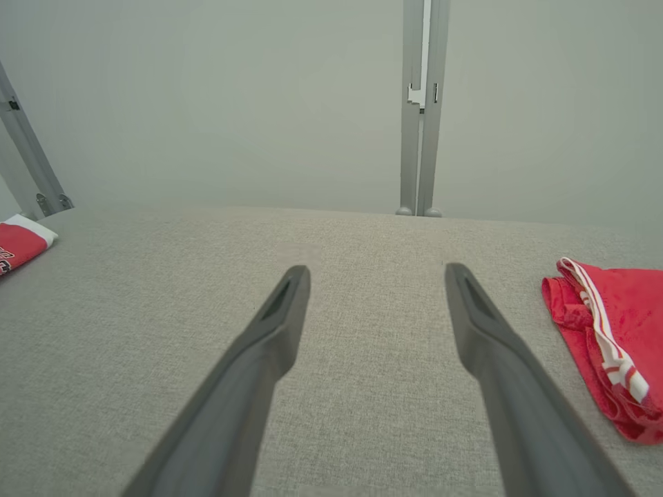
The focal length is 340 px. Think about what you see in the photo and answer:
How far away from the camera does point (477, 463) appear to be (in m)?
0.197

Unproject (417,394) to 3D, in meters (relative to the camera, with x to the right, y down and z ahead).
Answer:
(0.061, 0.104, 0.237)

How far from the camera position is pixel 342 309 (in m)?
0.315

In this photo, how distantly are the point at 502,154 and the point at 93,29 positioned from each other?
0.906 metres

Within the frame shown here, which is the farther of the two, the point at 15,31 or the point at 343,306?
the point at 15,31

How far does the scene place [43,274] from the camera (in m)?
0.418

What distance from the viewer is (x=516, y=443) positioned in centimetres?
5.9

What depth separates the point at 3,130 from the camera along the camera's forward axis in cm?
86.6

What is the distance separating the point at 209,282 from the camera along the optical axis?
368mm

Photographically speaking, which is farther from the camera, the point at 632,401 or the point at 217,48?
the point at 217,48

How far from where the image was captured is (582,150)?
2.028 feet

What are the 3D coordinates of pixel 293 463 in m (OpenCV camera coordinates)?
(-0.023, 0.133, 0.213)

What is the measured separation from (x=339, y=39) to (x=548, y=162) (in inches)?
18.79

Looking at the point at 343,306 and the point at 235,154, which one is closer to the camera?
the point at 343,306

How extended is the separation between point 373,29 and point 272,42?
20.1 cm

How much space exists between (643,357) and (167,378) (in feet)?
1.148

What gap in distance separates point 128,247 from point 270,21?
50.0cm

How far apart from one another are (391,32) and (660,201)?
642mm

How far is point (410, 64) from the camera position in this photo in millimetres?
629

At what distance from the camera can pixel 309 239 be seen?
0.426 m

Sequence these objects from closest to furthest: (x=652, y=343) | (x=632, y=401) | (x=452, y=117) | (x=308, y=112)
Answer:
(x=632, y=401) → (x=652, y=343) → (x=452, y=117) → (x=308, y=112)

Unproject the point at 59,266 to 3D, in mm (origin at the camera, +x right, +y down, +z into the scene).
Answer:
(-323, 21, 429)

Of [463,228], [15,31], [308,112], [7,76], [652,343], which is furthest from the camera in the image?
[7,76]
